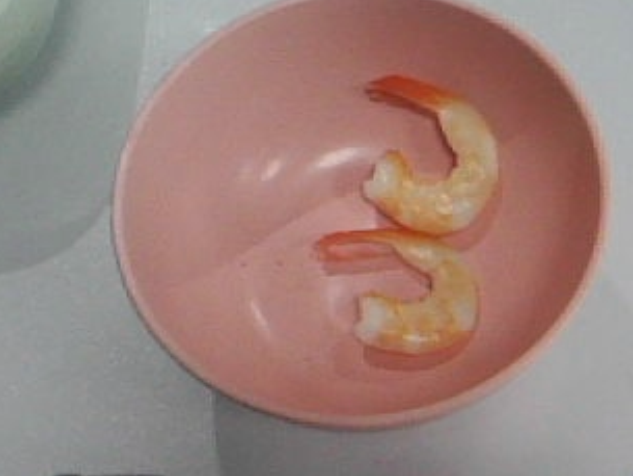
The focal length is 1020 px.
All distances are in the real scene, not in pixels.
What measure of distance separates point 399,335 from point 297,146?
0.07m

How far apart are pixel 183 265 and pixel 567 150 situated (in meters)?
0.12

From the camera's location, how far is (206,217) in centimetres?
31.3

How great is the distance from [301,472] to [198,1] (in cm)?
18.4

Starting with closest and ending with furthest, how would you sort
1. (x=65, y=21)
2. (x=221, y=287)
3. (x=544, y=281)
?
(x=544, y=281) < (x=221, y=287) < (x=65, y=21)

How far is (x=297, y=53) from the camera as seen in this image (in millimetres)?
316

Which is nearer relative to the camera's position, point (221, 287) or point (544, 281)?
point (544, 281)

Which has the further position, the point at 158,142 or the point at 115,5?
the point at 115,5

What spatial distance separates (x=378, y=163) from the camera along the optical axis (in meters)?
0.33

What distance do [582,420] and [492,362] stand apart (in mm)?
42

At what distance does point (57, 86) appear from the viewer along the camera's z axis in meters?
0.38

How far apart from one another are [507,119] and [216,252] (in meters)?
0.10

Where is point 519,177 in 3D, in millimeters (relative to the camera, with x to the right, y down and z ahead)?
(62, -18, 311)

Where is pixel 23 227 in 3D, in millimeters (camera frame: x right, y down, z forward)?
(-98, -3, 354)

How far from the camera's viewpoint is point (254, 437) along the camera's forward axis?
12.23 inches

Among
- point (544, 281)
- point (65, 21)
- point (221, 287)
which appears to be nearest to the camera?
point (544, 281)

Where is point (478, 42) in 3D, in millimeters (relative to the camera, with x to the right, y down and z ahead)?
(48, -58, 303)

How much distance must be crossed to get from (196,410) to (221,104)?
9.4 centimetres

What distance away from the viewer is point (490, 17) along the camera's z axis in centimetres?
29.5

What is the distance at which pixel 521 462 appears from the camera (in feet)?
0.98

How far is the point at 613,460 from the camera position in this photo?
0.29 m

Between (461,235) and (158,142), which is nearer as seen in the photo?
(158,142)

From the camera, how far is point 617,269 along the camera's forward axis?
0.32 metres
